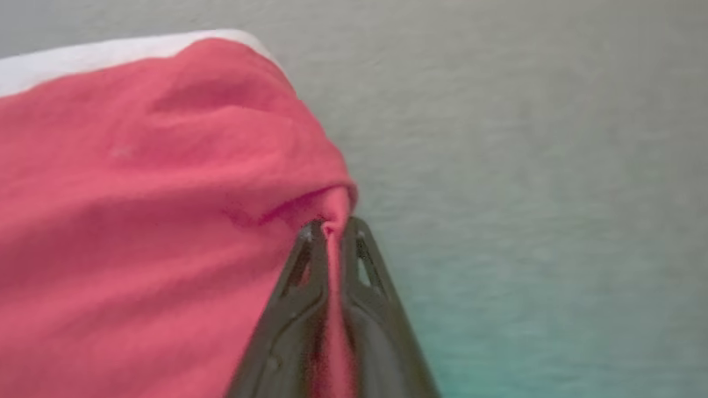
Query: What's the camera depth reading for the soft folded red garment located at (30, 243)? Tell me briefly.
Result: The depth of the soft folded red garment located at (30, 243) is 12.5 cm.
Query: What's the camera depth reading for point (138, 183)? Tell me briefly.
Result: The depth of point (138, 183) is 13.6 cm.
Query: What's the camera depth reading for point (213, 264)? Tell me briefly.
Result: The depth of point (213, 264) is 12.7 cm.
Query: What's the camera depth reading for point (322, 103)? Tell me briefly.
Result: The depth of point (322, 103) is 18.1 cm.
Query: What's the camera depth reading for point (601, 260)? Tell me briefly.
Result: The depth of point (601, 260) is 14.0 cm.
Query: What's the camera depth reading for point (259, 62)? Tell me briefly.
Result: The depth of point (259, 62) is 16.3 cm.
